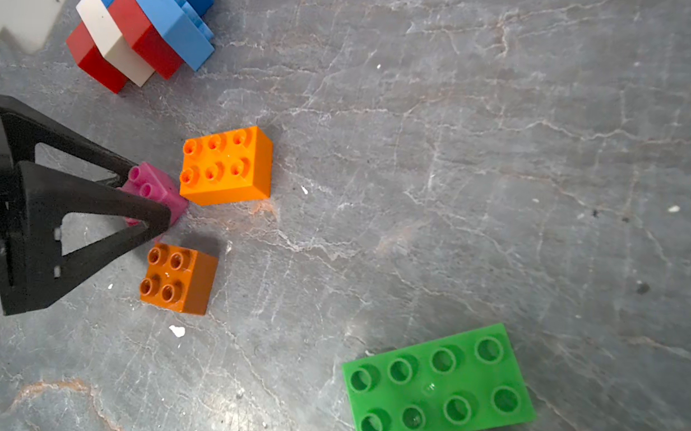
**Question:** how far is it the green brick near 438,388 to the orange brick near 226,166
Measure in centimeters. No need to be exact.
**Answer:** 14 centimetres

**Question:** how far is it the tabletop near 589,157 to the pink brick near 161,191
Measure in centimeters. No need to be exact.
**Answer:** 21 centimetres

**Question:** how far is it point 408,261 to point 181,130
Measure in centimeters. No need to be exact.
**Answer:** 17 centimetres

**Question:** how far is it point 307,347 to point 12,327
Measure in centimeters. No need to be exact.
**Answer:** 24 centimetres

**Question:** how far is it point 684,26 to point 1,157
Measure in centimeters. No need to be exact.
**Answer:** 28 centimetres

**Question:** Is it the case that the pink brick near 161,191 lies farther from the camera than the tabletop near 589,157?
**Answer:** yes

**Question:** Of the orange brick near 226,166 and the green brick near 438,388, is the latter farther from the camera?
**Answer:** no

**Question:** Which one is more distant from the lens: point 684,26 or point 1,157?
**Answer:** point 684,26

